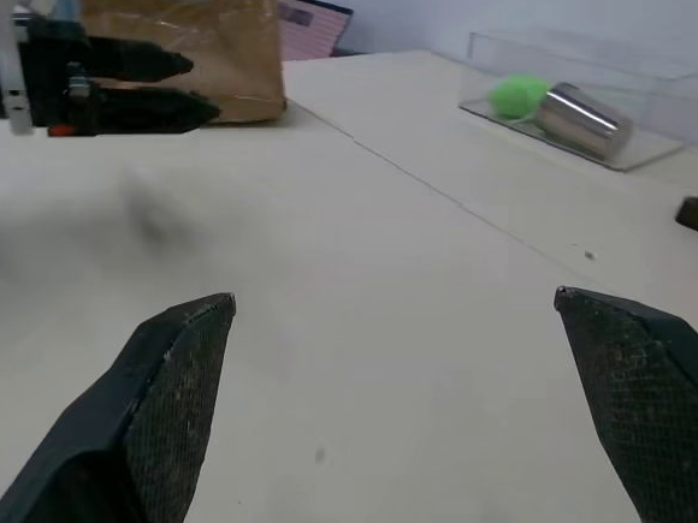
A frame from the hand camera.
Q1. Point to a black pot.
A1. I'd need a view that shows the black pot, and this one doesn't.

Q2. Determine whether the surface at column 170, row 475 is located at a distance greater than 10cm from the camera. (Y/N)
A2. N

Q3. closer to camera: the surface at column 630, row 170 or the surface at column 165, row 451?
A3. the surface at column 165, row 451

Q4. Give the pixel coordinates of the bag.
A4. column 199, row 36

